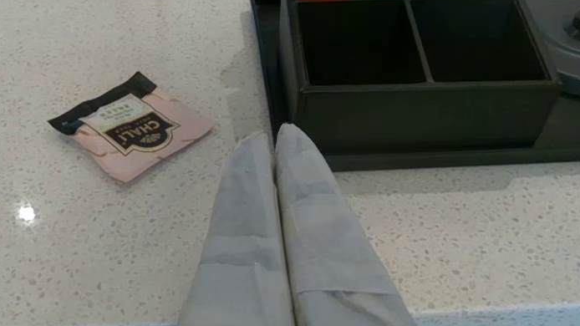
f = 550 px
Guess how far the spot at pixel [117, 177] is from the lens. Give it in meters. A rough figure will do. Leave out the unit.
0.35
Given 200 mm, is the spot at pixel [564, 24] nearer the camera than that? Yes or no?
no
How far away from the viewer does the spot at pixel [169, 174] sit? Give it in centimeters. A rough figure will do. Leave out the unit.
36
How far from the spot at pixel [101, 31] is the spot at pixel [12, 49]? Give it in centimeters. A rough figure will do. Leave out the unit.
8
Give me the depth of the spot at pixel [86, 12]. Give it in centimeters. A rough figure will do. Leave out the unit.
51
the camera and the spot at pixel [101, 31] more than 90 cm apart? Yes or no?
no
